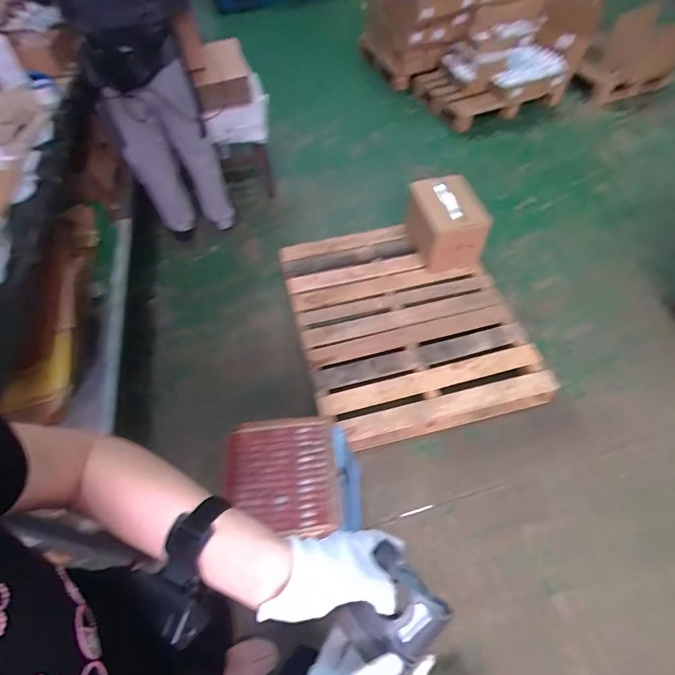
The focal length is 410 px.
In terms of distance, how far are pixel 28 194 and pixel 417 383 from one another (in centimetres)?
127.7

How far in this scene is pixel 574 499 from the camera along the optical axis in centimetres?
133.6

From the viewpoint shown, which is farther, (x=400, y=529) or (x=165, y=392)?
(x=165, y=392)

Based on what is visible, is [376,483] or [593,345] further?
[593,345]

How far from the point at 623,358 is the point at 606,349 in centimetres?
6.8

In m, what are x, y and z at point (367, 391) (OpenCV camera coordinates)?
(0.109, 0.198, 1.493)

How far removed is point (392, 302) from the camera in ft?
5.642

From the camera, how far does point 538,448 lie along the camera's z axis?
1.456 meters

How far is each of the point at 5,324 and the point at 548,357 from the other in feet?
5.835

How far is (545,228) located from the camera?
203.0 centimetres

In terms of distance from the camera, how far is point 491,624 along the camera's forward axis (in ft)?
3.905

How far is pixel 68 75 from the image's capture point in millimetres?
1298

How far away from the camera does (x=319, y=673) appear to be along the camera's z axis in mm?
378

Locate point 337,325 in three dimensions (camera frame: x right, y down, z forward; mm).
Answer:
(1, -47, 1646)

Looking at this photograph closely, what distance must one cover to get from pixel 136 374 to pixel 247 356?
43.1 centimetres

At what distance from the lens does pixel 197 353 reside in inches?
66.43

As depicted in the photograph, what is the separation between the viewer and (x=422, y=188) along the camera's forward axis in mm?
1738

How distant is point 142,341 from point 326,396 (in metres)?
0.822

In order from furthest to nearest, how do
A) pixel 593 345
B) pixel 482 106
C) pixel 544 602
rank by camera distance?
1. pixel 482 106
2. pixel 593 345
3. pixel 544 602

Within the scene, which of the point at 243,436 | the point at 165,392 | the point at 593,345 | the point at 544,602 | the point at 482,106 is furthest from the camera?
the point at 482,106

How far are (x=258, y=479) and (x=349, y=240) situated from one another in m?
1.262

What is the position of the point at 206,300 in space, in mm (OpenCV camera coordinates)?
(-595, -167, 1862)

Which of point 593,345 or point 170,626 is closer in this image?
point 170,626
